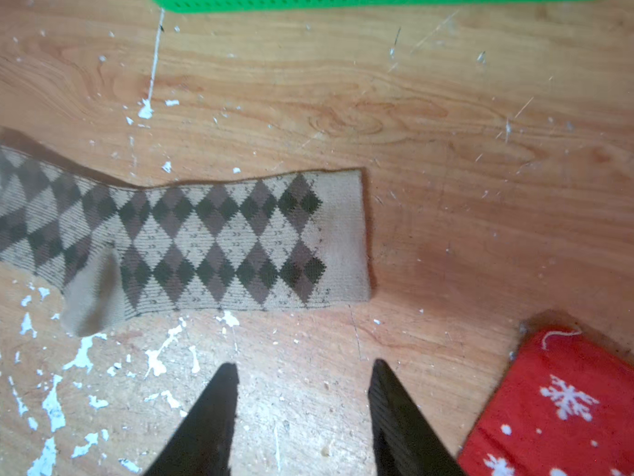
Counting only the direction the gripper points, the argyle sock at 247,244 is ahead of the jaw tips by 3.9 in.
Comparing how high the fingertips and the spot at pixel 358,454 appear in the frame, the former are higher.
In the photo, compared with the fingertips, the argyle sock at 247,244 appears higher.
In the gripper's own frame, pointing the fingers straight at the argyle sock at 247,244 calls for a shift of 1.5 in left and 0.8 in down.
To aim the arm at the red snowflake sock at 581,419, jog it 5.1 in right and 2.5 in down.
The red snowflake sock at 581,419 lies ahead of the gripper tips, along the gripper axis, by 1.1 in.
